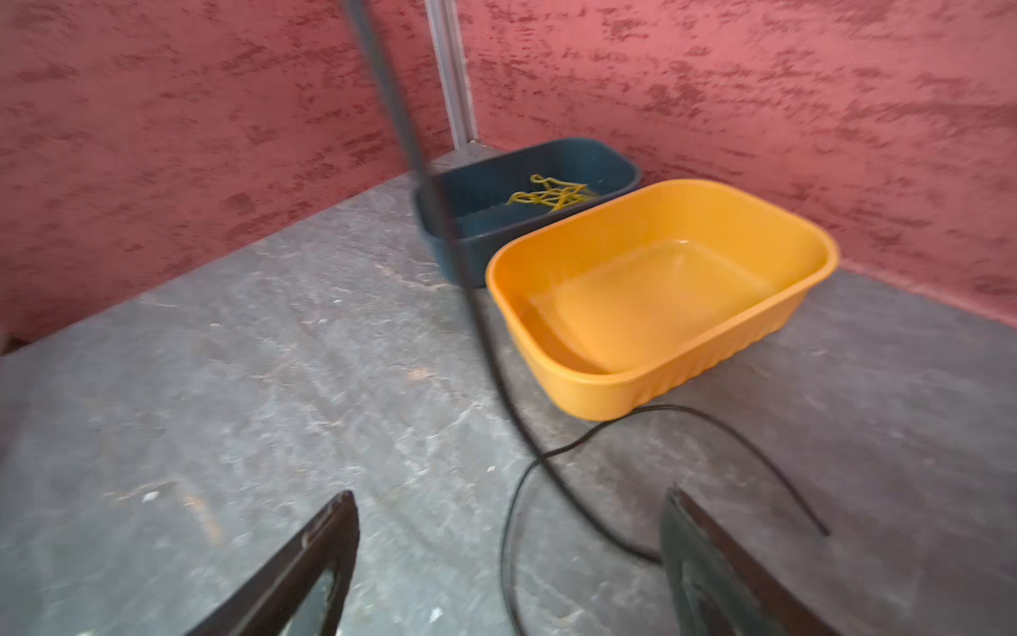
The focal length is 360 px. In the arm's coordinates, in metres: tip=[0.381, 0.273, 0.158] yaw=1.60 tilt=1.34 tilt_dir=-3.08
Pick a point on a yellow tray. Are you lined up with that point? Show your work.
Yellow tray: pixel (644, 288)
Where the gripper would land if lowered straight down: (537, 635)
Gap right in the image ≈ 0.126 m
Gap up in the image ≈ 0.234 m
Image right, in the arm's axes = (cos(yaw), sin(yaw)) = (cos(1.60), sin(1.60)) = (-0.029, 1.000)
Image up, in the arm's axes = (-sin(yaw), cos(yaw)) = (-1.000, -0.029)
Move = gap right * image right + gap up * image up = 0.126 * (-0.029, 1.000) + 0.234 * (-1.000, -0.029) = (-0.238, 0.119) m
Goal = tip + move = (0.381, 0.273) + (-0.238, 0.119) = (0.143, 0.392) m
Distance to move = sqrt((-0.238)^2 + 0.119^2) = 0.266 m
Lined up (within 0.02 m)? 0.266 >= 0.02, so no
